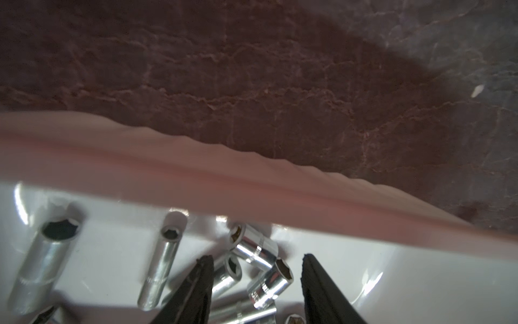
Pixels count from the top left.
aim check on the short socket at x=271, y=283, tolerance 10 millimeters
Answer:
Nope.
